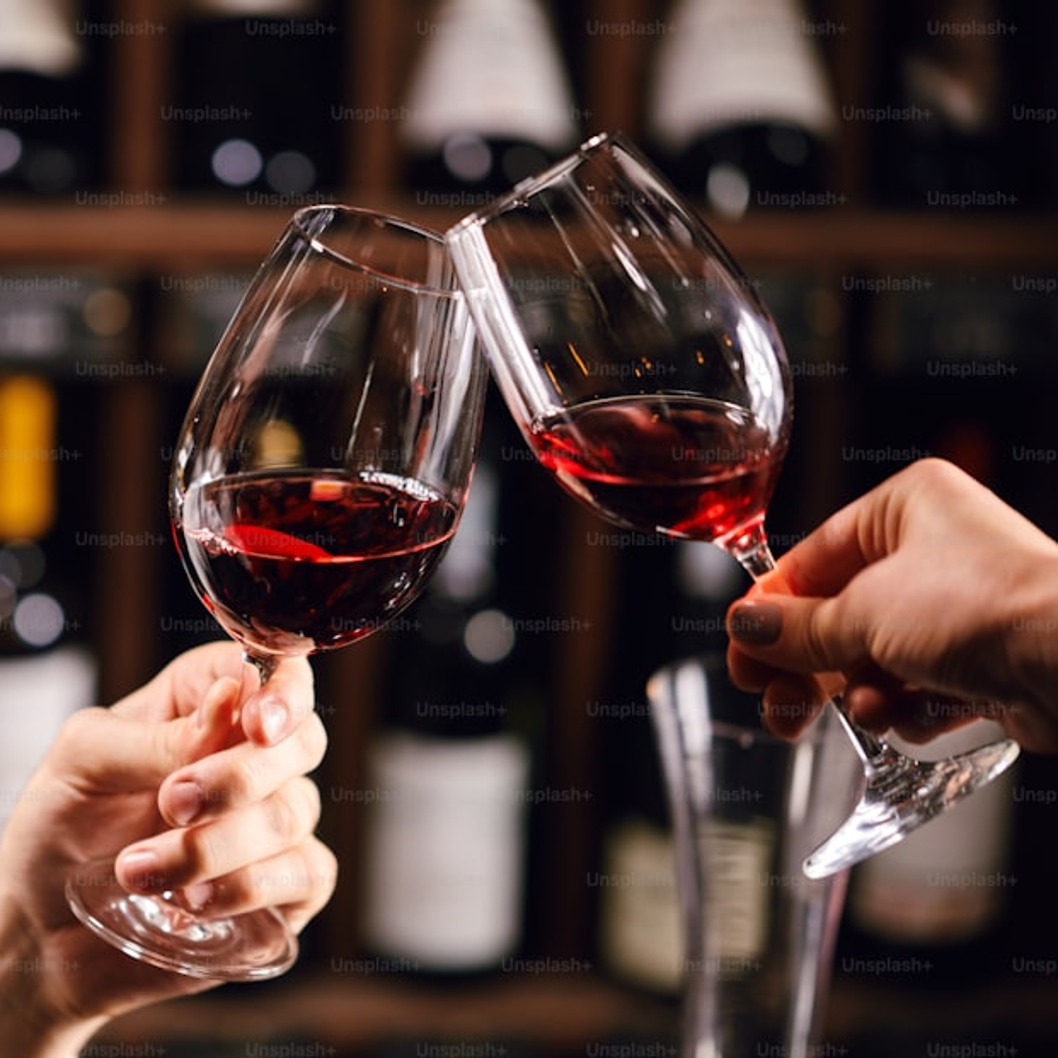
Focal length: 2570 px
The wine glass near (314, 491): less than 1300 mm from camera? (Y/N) Y.
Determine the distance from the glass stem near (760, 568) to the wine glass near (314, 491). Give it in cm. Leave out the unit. 14.6
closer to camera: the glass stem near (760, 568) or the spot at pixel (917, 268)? glass stem near (760, 568)
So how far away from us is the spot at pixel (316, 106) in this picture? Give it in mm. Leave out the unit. 1368
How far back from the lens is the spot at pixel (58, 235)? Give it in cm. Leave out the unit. 122.1
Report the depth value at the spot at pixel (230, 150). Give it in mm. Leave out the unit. 1348
